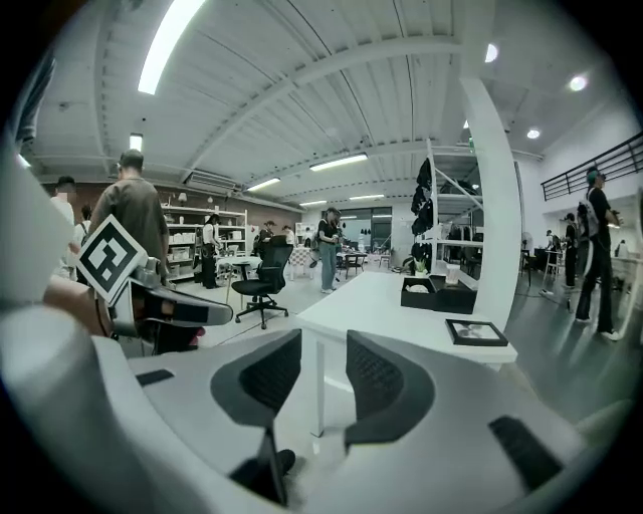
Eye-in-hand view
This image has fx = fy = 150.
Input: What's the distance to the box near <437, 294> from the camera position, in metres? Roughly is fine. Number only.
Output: 0.44
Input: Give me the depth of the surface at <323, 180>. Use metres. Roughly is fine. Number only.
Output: 4.52
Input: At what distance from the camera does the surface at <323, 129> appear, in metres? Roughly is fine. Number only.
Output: 2.21
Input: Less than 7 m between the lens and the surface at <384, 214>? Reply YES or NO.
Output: YES.
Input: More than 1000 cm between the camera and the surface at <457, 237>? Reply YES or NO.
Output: NO.
